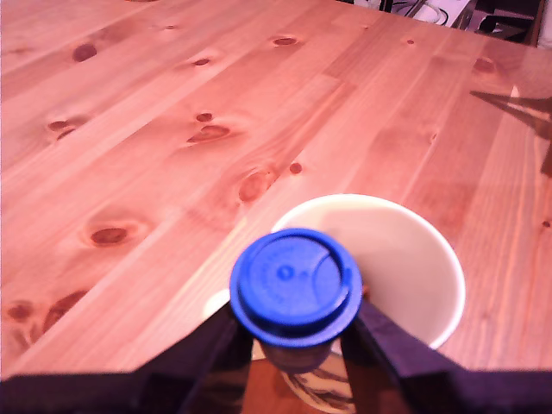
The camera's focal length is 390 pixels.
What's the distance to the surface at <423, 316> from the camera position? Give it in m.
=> Approx. 0.177 m
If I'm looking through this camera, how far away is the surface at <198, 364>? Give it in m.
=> Approx. 0.080 m
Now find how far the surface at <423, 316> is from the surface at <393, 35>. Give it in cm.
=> Approx. 42.0 cm
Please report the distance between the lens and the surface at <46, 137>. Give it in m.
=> Approx. 0.340 m
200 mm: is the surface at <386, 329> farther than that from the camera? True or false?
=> False
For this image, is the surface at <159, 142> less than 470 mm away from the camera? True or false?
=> True
